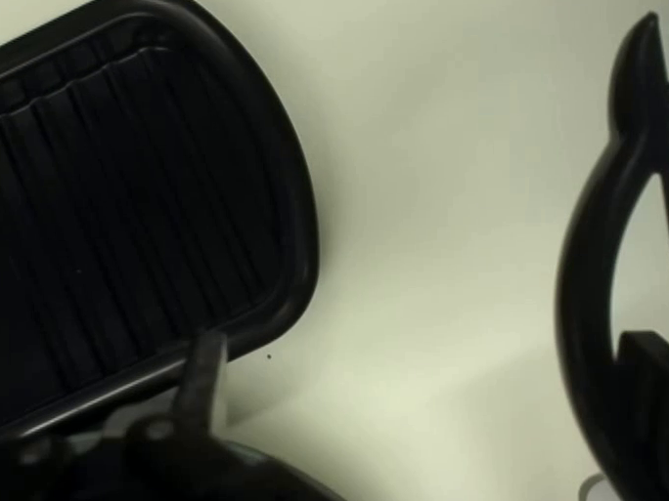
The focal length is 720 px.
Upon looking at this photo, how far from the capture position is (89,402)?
0.271 meters

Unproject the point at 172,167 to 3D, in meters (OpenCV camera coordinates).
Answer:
(-0.070, -0.036, 0.305)

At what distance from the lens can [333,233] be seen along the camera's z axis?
30.5 cm

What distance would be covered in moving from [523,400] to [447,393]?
0.031 meters

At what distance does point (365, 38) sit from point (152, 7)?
0.090m

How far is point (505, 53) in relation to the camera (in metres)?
0.310

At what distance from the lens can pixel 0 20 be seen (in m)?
0.315

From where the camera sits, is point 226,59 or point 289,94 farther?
point 289,94

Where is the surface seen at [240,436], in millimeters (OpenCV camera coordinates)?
(-40, 78, 299)

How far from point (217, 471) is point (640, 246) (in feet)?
0.821

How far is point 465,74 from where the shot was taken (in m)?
0.310

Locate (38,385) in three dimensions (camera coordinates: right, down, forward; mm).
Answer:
(-127, 58, 298)

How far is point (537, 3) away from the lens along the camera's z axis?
31.2cm

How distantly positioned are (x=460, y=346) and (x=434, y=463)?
0.049 meters

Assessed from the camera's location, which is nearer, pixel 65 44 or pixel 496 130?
pixel 65 44

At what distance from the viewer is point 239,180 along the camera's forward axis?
0.301 metres

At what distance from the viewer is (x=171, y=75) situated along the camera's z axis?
1.006 feet

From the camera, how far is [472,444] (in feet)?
0.976

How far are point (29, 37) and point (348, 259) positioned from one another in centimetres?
15.9

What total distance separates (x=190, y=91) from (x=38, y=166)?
0.074 meters
